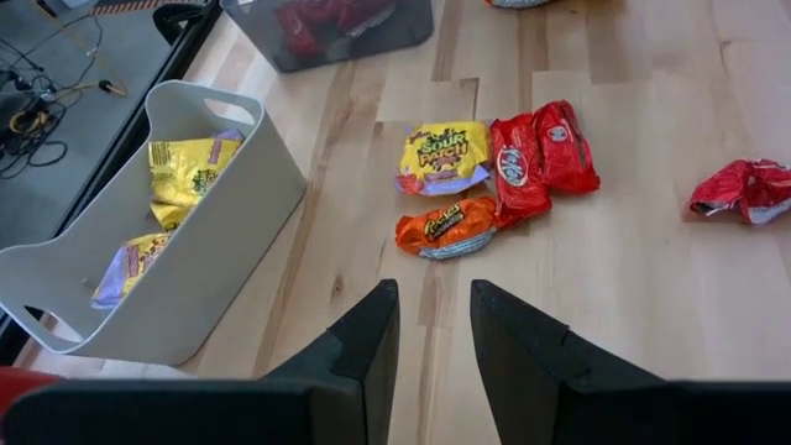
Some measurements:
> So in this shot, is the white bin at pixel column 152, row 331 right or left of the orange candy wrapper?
left
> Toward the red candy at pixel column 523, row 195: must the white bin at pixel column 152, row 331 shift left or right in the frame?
right
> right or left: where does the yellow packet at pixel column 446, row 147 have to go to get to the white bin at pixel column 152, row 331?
left
